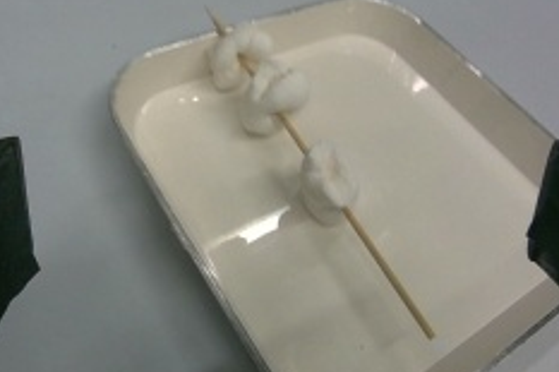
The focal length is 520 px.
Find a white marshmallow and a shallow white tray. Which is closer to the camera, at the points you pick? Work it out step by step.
White marshmallow: pixel (329, 190), depth ≈ 17.5 cm
Shallow white tray: pixel (440, 142), depth ≈ 21.8 cm
Comparison: 17.5 < 21.8
Closer to the camera: white marshmallow
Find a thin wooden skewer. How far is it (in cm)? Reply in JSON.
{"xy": [250, 68], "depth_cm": 21.1}
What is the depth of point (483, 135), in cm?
22.0
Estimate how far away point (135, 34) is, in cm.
23.5
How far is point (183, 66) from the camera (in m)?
0.212
